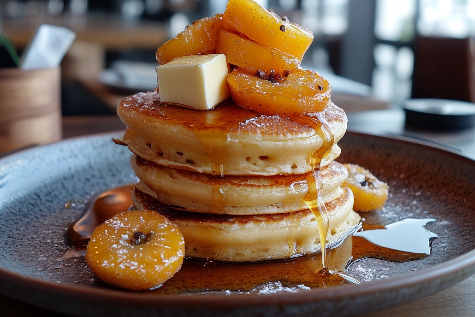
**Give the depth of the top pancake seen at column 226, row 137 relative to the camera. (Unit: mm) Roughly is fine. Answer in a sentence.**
The top pancake seen at column 226, row 137 sits about 327 mm away.

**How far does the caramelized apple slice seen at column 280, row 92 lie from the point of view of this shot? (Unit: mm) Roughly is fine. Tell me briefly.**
Looks like 341 mm.

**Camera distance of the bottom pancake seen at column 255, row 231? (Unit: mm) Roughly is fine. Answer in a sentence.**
The camera is 346 mm from the bottom pancake seen at column 255, row 231.

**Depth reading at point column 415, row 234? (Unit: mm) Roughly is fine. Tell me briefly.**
Depth: 375 mm.

